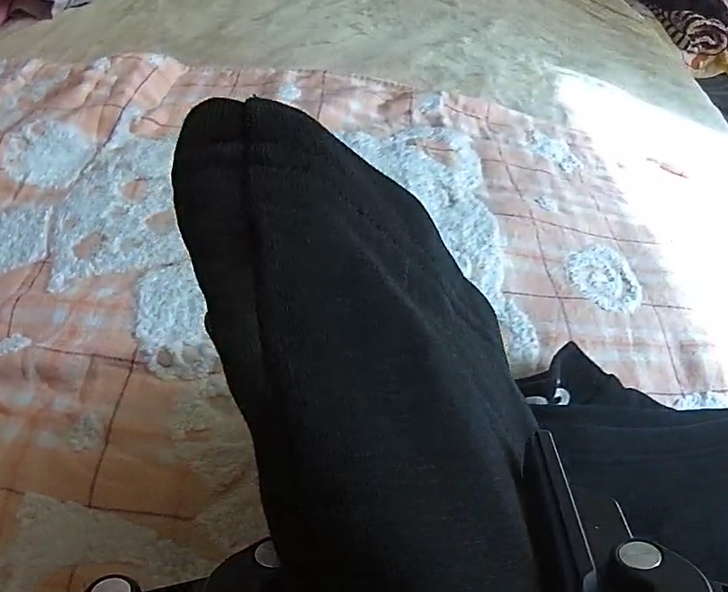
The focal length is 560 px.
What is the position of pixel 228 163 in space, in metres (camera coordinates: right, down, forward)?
(-0.027, -0.026, 0.104)

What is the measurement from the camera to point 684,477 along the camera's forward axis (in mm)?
245

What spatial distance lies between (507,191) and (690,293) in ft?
0.547

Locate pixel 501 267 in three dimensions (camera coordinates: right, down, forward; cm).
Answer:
(8.9, -1.9, 35.3)

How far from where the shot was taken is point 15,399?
0.729 feet

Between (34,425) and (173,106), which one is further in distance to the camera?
(173,106)

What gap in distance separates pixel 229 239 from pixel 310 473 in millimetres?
44

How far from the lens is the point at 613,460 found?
0.816 feet

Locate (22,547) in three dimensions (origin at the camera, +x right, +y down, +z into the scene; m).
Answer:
(-0.146, 0.099, 0.181)

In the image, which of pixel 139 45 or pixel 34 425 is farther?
pixel 139 45

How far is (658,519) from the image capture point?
8.99 inches

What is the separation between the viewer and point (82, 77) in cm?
37.9

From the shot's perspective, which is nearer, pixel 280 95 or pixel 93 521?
pixel 93 521

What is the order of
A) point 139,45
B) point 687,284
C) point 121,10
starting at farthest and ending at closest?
1. point 121,10
2. point 139,45
3. point 687,284

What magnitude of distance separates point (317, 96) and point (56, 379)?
0.312 meters

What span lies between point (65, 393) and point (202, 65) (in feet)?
1.137

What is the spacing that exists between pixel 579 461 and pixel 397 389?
0.196 metres

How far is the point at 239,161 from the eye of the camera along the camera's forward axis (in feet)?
0.342

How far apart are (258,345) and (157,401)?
0.578 feet

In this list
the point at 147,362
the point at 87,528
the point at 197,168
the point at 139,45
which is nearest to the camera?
the point at 197,168

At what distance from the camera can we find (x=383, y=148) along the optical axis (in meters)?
0.413

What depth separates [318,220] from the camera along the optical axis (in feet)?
0.338

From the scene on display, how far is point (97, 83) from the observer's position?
1.246 feet
